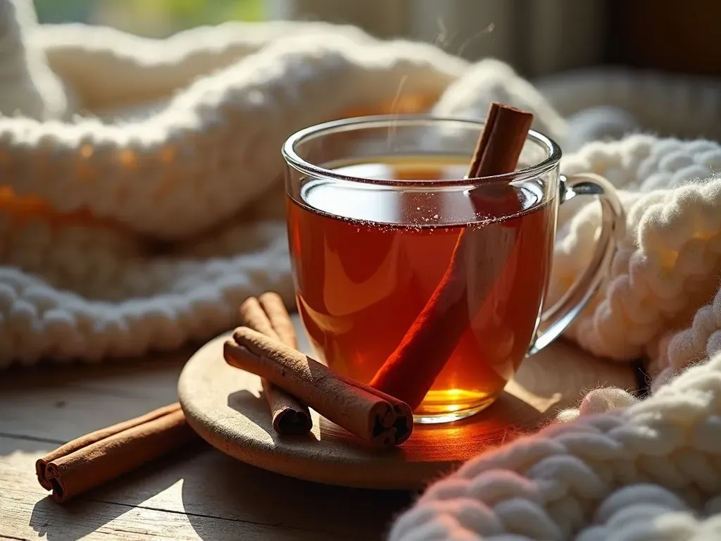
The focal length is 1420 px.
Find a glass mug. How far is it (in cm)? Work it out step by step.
Pixel: (412, 237)
Edge pixels: (286, 190), (582, 303)
Apparent span = √((582 - 286)² + (303 - 190)²) = 317 px
True span ≈ 10.0 cm
Depth = focal length · true span / apparent span = 1420 · 10.0 / 317 = 44.8 cm
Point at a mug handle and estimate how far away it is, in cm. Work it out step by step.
Pixel: (598, 258)
Edge pixels: (539, 351), (607, 180)
Apparent span = √((607 - 539)² + (351 - 180)²) = 184 px
True span ≈ 6.1 cm
Depth = focal length · true span / apparent span = 1420 · 6.1 / 184 = 47.1 cm
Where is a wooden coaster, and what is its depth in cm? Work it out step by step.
Pixel: (358, 462)
Edge pixels: (196, 430), (632, 387)
Apparent span = √((632 - 196)² + (430 - 387)²) = 438 px
True span ≈ 13.5 cm
Depth = focal length · true span / apparent span = 1420 · 13.5 / 438 = 43.8 cm
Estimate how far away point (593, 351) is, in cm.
48.5
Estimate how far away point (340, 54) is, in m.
0.60
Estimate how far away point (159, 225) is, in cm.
57.0
